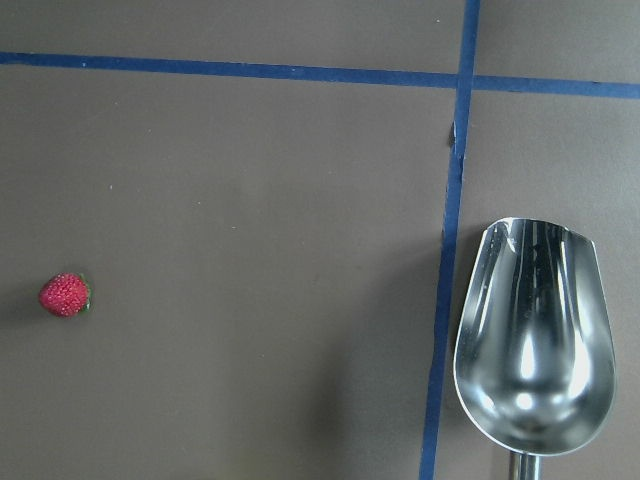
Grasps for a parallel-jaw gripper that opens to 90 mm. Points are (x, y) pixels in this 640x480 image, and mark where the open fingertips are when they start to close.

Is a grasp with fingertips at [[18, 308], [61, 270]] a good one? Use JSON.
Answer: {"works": false, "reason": "slips"}

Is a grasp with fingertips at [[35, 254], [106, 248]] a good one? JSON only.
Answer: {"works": false, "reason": "misses"}

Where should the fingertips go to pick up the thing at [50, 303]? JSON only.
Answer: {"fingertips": [[61, 248], [74, 341]]}

